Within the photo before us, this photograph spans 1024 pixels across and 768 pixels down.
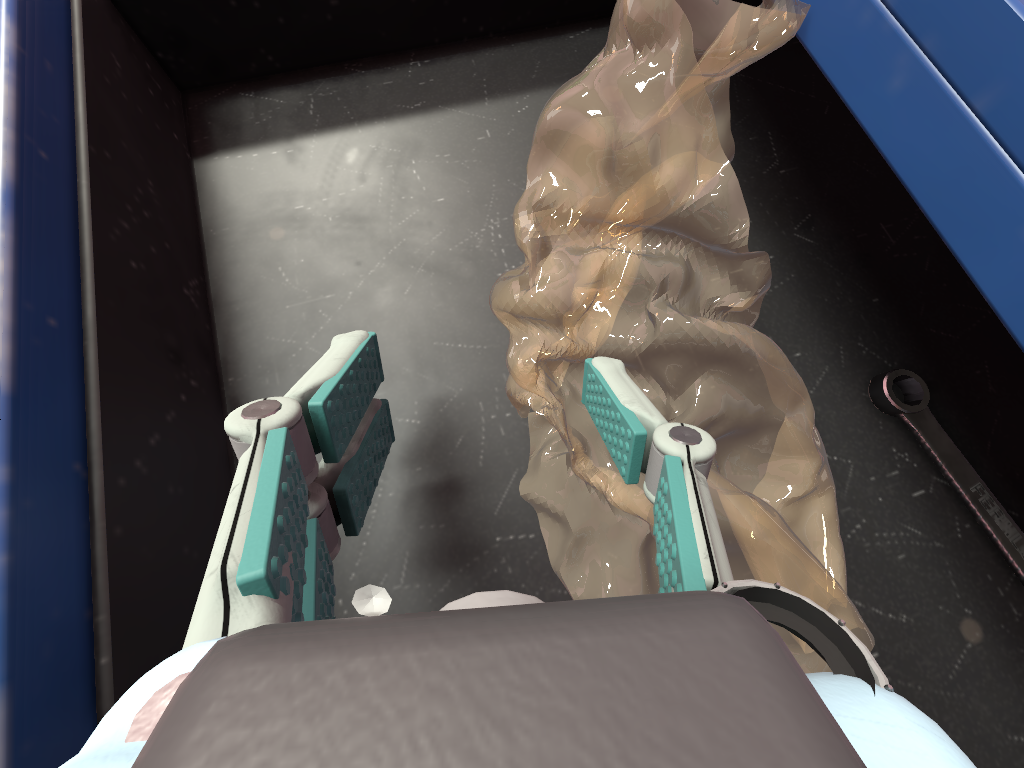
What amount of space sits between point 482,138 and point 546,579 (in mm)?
230

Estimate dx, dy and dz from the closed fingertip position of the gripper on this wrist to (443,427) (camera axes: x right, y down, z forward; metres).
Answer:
(-0.022, 0.012, 0.044)

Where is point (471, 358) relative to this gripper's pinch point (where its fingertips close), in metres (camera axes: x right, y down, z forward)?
(-0.011, -0.019, 0.054)

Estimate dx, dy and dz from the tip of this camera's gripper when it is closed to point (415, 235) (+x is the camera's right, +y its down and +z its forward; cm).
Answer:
(-4.1, -8.4, 7.2)

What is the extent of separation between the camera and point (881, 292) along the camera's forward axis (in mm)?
207

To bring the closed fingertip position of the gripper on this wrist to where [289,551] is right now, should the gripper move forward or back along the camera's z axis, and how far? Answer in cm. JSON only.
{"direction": "back", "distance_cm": 6.9}

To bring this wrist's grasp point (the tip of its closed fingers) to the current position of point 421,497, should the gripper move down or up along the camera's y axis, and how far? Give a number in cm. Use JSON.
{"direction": "down", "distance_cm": 4.1}

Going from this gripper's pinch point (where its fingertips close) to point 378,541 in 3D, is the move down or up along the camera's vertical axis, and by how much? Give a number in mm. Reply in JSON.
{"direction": "down", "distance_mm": 58}

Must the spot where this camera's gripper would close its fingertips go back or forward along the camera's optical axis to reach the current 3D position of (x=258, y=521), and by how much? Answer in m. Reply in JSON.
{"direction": "back", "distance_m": 0.073}

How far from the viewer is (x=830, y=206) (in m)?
0.22

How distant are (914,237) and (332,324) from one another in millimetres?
313

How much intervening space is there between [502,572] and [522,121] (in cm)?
23.9

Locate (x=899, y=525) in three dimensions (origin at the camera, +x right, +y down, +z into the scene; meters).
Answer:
(0.170, 0.062, 0.173)

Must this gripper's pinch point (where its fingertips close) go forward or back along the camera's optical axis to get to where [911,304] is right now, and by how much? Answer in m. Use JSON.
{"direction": "forward", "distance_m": 0.073}

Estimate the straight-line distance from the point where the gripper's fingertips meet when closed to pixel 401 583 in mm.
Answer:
85

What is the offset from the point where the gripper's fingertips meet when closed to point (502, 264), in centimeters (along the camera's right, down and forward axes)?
(0.4, -6.8, 6.9)

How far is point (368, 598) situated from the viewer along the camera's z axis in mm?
24

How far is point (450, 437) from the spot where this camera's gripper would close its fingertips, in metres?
0.05

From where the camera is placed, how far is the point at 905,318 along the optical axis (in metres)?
0.20

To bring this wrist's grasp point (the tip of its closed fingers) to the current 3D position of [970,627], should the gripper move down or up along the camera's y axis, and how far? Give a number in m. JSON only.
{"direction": "down", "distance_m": 0.093}
